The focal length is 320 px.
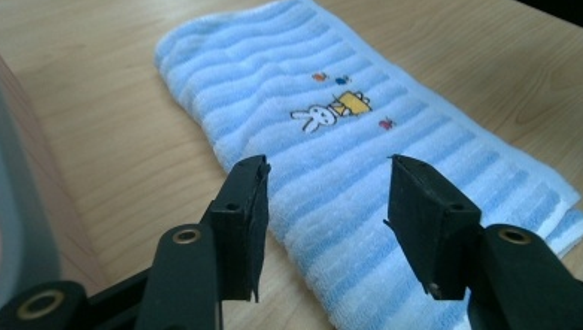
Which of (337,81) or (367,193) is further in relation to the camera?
(337,81)

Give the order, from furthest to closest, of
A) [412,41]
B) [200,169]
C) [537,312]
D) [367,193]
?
[412,41] > [200,169] > [367,193] > [537,312]

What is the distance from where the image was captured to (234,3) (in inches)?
12.51

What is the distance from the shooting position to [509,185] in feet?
0.588

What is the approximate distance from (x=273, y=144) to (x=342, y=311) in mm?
91

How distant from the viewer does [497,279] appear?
0.058 m

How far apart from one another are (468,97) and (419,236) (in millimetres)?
203

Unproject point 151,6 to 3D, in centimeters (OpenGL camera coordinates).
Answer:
(-13.5, 15.3, -31.1)

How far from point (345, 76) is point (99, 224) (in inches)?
7.17

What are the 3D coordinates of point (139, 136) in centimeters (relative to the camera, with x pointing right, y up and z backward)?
(-9.9, 1.9, -21.1)

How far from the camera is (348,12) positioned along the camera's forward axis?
0.312 metres

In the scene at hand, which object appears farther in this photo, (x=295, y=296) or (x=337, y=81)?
(x=337, y=81)

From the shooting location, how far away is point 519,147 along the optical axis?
216mm

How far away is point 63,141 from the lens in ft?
0.680

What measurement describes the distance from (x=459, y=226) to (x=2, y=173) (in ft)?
0.368

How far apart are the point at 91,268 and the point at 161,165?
0.074 meters

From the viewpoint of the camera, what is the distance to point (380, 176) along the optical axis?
179 mm

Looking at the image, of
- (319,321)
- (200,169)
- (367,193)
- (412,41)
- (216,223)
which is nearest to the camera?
(216,223)

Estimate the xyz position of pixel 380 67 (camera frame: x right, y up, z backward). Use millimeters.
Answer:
(67, 72, -240)

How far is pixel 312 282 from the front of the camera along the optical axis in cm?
14.7

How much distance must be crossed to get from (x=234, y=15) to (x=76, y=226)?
0.629 feet

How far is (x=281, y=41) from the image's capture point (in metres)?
0.254

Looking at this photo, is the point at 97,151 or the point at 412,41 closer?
the point at 97,151
